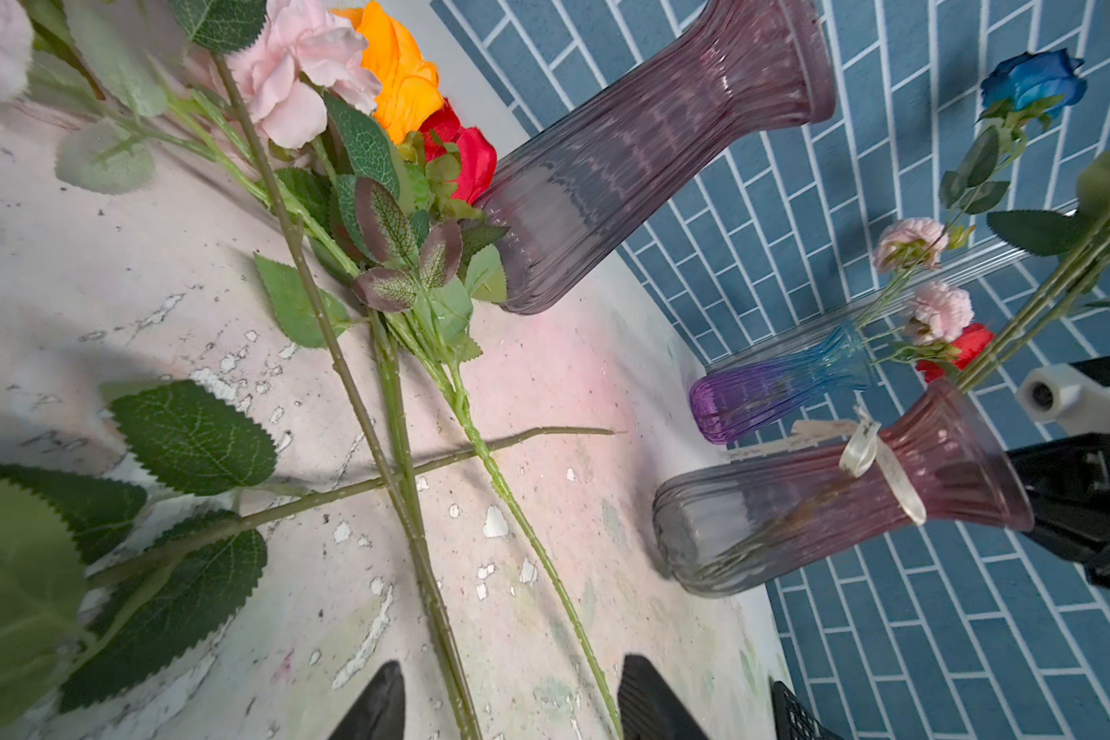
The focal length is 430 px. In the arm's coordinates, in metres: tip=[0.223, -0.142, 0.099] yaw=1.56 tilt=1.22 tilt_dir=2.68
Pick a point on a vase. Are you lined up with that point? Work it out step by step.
Vase: pixel (738, 79)
Where the gripper would land if lowered vertically: (289, 693)
Error right in the picture ≈ 0.079 m
Error up in the picture ≈ 0.258 m
Picture right, in the arm's axes = (cos(yaw), sin(yaw)) = (cos(1.56), sin(1.56)) = (0.011, 1.000)
Picture up, in the arm's axes = (-sin(yaw), cos(yaw)) = (-1.000, 0.011)
Move = error right × picture right + error up × picture up = 0.079 × (0.011, 1.000) + 0.258 × (-1.000, 0.011) = (-0.257, 0.082) m
Target = tip + move = (0.223, -0.142) + (-0.257, 0.082) = (-0.034, -0.060) m
Length of the move = √((-0.257)² + 0.082²) = 0.270 m
Lined up (within 0.02 m)? 0.270 ≥ 0.02, so no
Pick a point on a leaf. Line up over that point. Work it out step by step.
Leaf: pixel (103, 160)
Where the gripper would land if lowered vertically: (289, 693)
Error right in the picture ≈ -0.107 m
Error up in the picture ≈ 0.147 m
Picture right, in the arm's axes = (cos(yaw), sin(yaw)) = (cos(1.56), sin(1.56)) = (0.011, 1.000)
Picture up, in the arm's axes = (-sin(yaw), cos(yaw)) = (-1.000, 0.011)
Move = error right × picture right + error up × picture up = -0.107 × (0.011, 1.000) + 0.147 × (-1.000, 0.011) = (-0.148, -0.105) m
Target = tip + move = (0.223, -0.142) + (-0.148, -0.105) = (0.075, -0.247) m
Length of the move = √((-0.148)² + (-0.105)²) = 0.181 m
Lined up to begin with (within 0.02 m)? 0.181 ≥ 0.02, so no
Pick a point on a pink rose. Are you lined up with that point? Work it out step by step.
Pink rose: pixel (310, 41)
Where the gripper would land if lowered vertically: (289, 693)
Error right in the picture ≈ -0.075 m, ignoring height (the point only appears right of the landing spot because of the viewpoint)
Error up in the picture ≈ 0.205 m
Picture right, in the arm's axes = (cos(yaw), sin(yaw)) = (cos(1.56), sin(1.56)) = (0.011, 1.000)
Picture up, in the arm's axes = (-sin(yaw), cos(yaw)) = (-1.000, 0.011)
Move = error right × picture right + error up × picture up = -0.075 × (0.011, 1.000) + 0.205 × (-1.000, 0.011) = (-0.206, -0.073) m
Target = tip + move = (0.223, -0.142) + (-0.206, -0.073) = (0.017, -0.215) m
Length of the move = √((-0.206)² + (-0.073)²) = 0.219 m
Lined up (within 0.02 m)? 0.219 ≥ 0.02, so no
